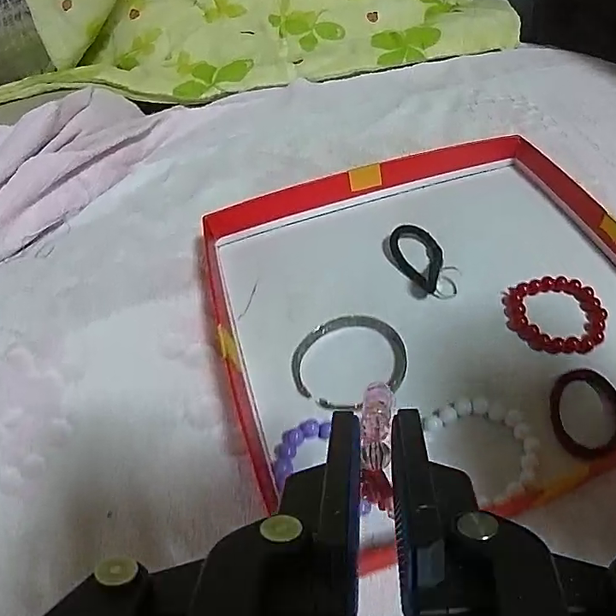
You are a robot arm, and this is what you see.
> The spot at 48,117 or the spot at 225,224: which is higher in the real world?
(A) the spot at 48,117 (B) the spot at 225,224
A
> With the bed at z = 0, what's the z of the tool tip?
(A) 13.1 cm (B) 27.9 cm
A
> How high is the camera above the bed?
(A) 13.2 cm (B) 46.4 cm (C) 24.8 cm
C
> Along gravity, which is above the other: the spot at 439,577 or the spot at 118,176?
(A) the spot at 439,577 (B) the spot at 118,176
A
